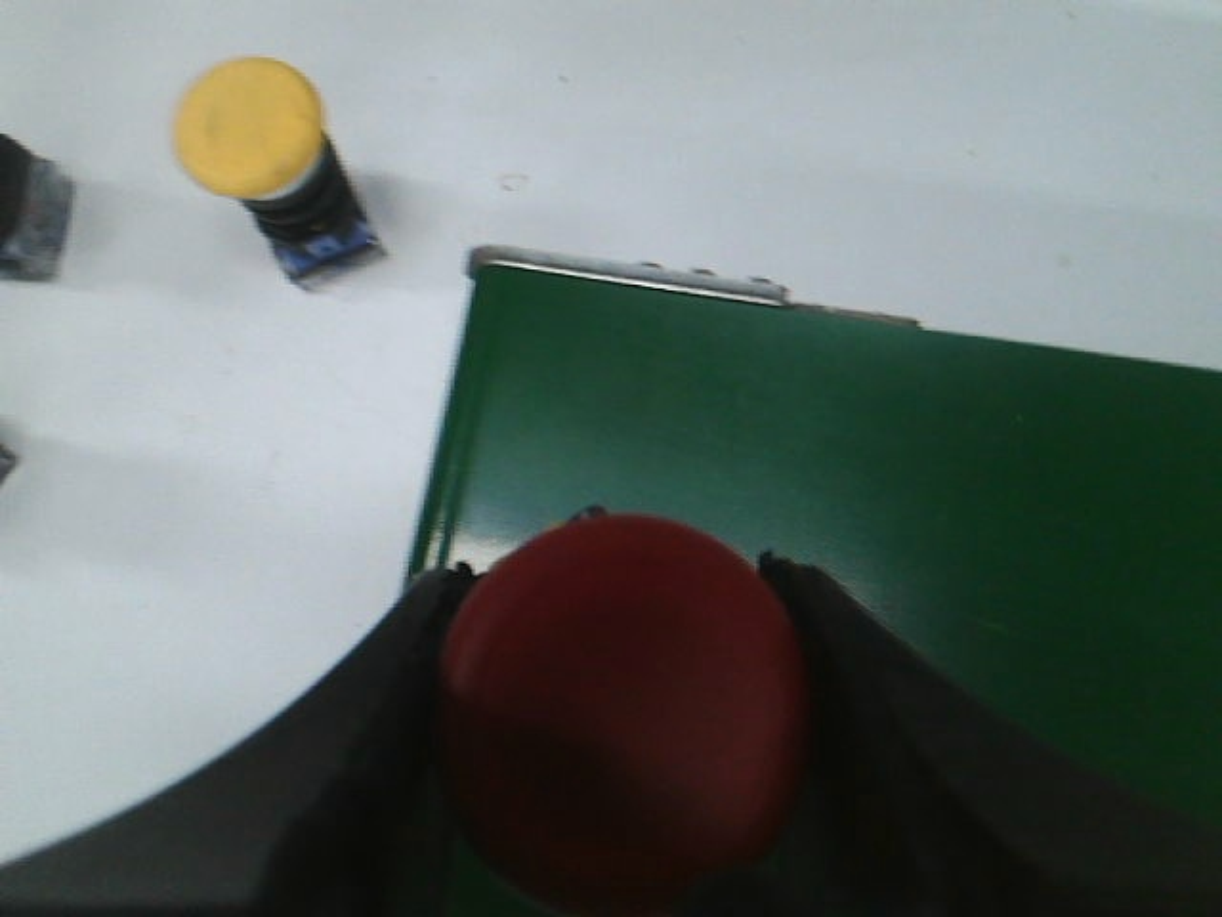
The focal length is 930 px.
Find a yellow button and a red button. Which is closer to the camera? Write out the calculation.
Yellow button: at (258, 144), depth ≈ 23.3 cm
Red button: at (621, 709), depth ≈ 9.4 cm
Depths: 9.4 < 23.3
Closer: red button
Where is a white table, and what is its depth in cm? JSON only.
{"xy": [193, 537], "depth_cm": 28.6}
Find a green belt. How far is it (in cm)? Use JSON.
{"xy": [860, 497], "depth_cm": 22.0}
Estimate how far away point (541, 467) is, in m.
0.221
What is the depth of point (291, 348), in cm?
29.8
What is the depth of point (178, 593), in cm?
28.3
